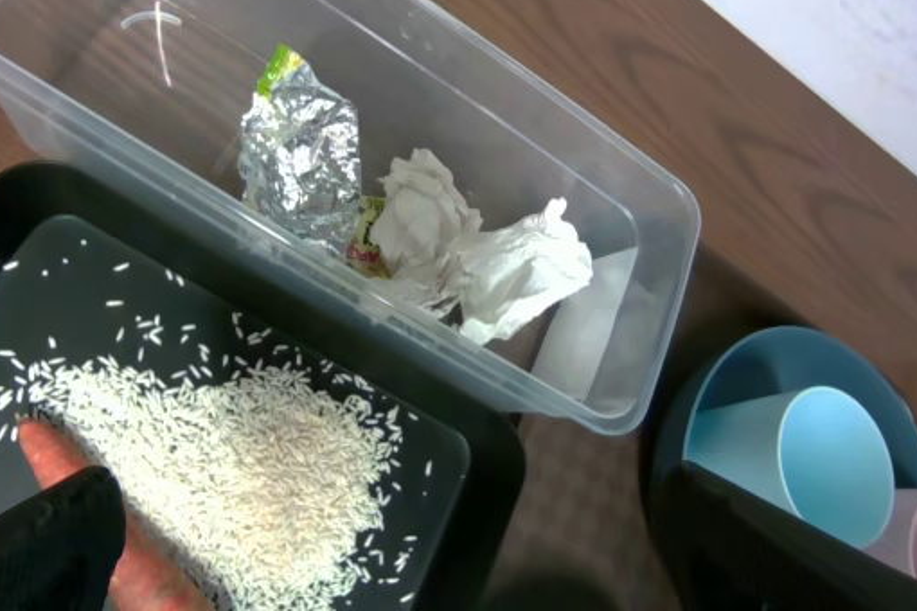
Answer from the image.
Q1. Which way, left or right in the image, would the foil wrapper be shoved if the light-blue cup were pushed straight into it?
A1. Left.

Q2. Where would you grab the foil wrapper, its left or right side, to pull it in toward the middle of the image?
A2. Right.

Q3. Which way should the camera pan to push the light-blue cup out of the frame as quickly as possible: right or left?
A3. Left.

